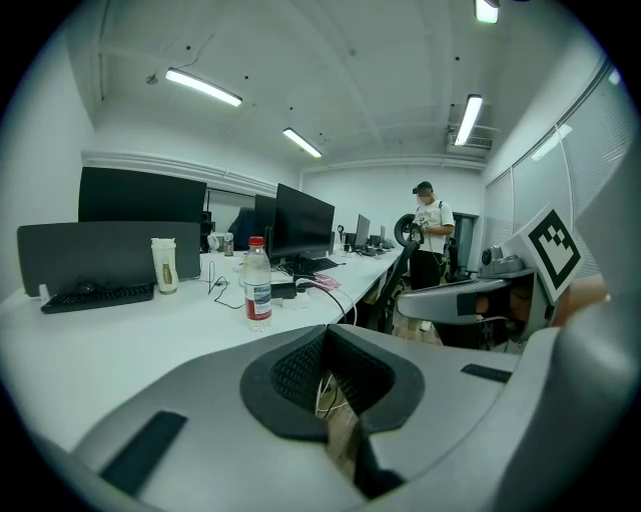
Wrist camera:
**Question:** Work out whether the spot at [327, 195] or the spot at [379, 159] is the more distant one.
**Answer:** the spot at [327, 195]

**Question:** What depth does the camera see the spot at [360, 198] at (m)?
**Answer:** 3.66 m

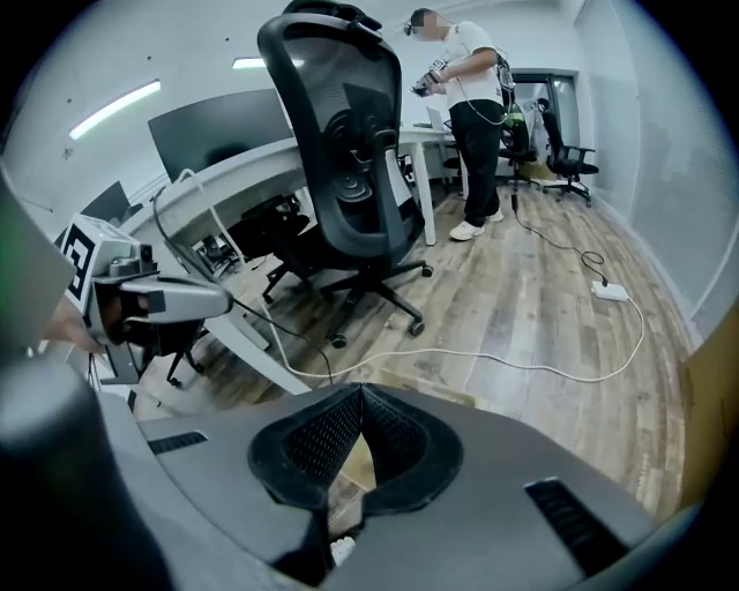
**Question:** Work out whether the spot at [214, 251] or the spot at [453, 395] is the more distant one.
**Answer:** the spot at [214, 251]

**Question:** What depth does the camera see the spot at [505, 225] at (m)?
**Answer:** 1.10 m

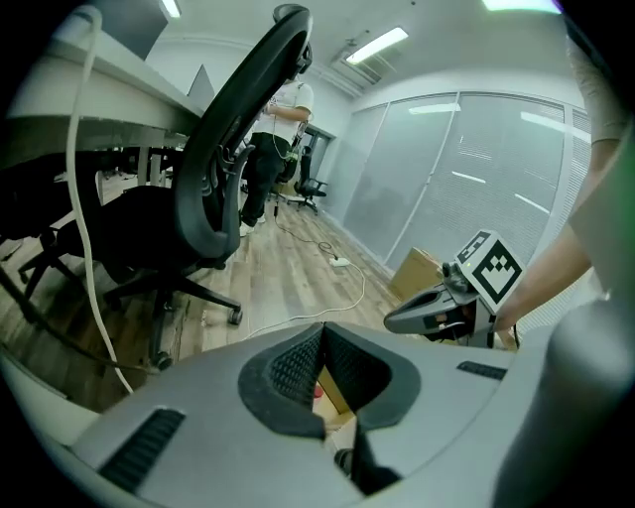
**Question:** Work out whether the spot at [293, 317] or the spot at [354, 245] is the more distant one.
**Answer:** the spot at [354, 245]

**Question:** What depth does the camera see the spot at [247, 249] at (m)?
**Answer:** 1.09 m

